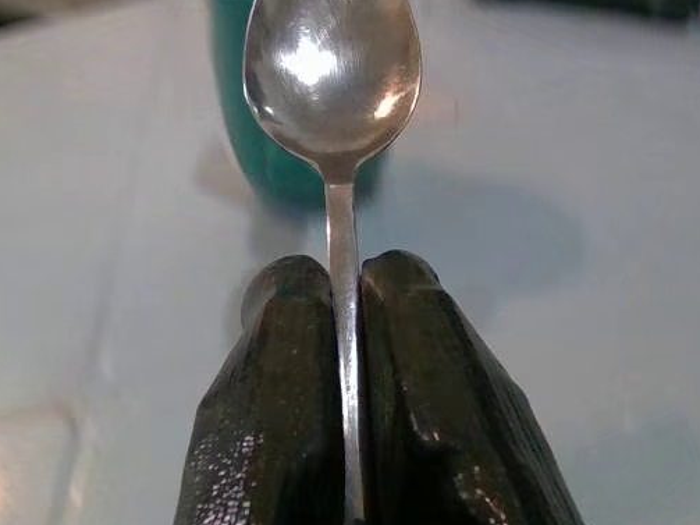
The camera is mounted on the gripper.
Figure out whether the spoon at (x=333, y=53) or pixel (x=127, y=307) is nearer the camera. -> spoon at (x=333, y=53)
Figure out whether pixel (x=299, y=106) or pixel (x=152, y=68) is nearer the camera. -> pixel (x=299, y=106)
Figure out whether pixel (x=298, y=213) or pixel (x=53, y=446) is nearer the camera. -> pixel (x=53, y=446)
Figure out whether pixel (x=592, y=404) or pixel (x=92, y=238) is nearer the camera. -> pixel (x=592, y=404)
